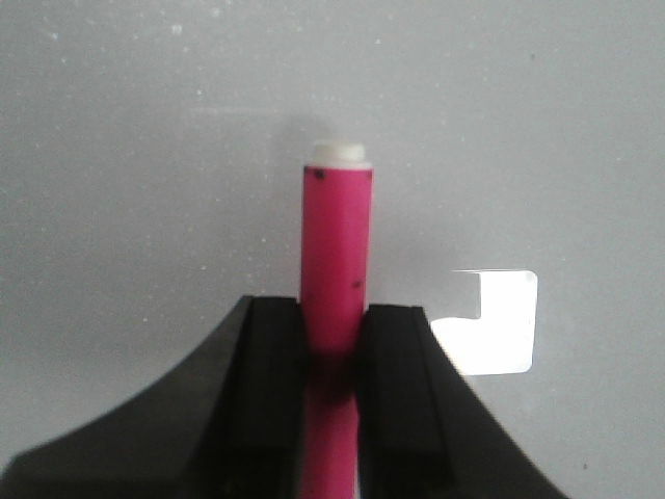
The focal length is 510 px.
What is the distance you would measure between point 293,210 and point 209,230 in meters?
0.020

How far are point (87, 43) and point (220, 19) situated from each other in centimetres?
2.9

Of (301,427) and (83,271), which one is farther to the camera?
(83,271)

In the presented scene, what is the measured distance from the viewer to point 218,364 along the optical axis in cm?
8.4

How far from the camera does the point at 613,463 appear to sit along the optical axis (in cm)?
14.2

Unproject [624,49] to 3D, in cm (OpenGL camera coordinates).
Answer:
(7.0, 4.3, -12.4)

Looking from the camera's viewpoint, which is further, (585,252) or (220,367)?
(585,252)

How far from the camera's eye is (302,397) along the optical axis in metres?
0.093

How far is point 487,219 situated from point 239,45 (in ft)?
0.237

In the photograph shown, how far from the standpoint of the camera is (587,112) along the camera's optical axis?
0.412ft

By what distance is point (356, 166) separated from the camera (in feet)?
0.310

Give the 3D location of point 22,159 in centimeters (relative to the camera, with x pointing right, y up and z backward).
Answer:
(-6.9, 1.5, -11.5)

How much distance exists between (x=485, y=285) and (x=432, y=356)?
43 mm

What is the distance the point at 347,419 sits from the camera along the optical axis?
10.8cm

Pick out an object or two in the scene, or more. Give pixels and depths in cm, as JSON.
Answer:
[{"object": "pink marker", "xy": [335, 251], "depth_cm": 9.8}]

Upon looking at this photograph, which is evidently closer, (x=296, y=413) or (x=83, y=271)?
(x=296, y=413)

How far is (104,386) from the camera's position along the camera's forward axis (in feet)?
0.409

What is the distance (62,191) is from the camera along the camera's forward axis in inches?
4.59
